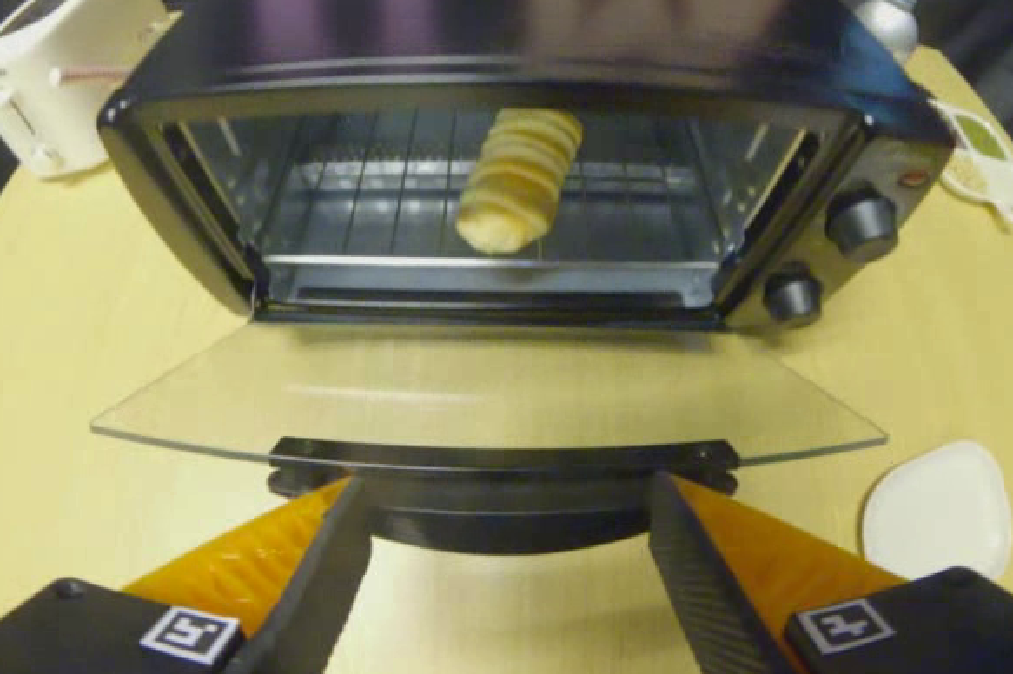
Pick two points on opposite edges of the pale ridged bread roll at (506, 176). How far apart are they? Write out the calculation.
Physical size: about 4.6 cm
Opposite edges: (475, 165), (560, 195)
Size in the image = sqrt((560 - 475)^2 + (195 - 165)^2) = 90 px
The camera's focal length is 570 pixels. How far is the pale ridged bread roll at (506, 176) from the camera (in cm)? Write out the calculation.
Distance = focal length * physical size / size in the image = 570 * 4.6 / 90 = 29.1 cm
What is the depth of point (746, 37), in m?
0.196
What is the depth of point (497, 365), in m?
0.326
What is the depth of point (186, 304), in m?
0.334
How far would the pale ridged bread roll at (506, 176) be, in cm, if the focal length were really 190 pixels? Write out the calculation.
Distance = focal length * physical size / size in the image = 190 * 4.6 / 90 = 9.7 cm
